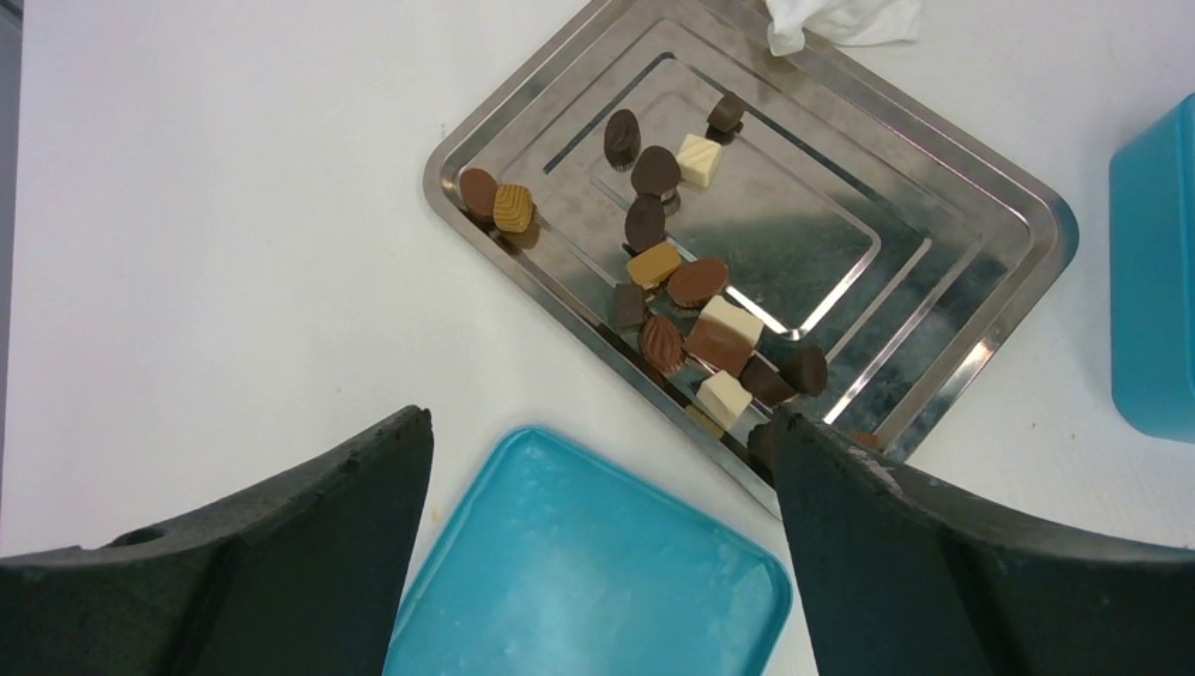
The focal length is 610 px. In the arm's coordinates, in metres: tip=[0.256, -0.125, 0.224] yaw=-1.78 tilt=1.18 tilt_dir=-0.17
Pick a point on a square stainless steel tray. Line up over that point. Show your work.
Square stainless steel tray: pixel (894, 242)
Going straight down, the gripper lands at: (644, 477)
Gap right in the picture ≈ 0.157 m
Gap up in the picture ≈ 0.138 m
Picture right, in the arm's axes = (cos(yaw), sin(yaw)) = (cos(-1.78), sin(-1.78)) = (-0.208, -0.978)
Picture up, in the arm's axes = (-sin(yaw), cos(yaw)) = (0.978, -0.208)
Move = gap right * picture right + gap up * picture up = 0.157 * (-0.208, -0.978) + 0.138 * (0.978, -0.208) = (0.102, -0.182) m
Target = tip + move = (0.256, -0.125) + (0.102, -0.182) = (0.358, -0.307) m
Distance to move = sqrt(0.102^2 + (-0.182)^2) = 0.209 m
Lined up already (within 0.02 m)? 0.209 >= 0.02, so no
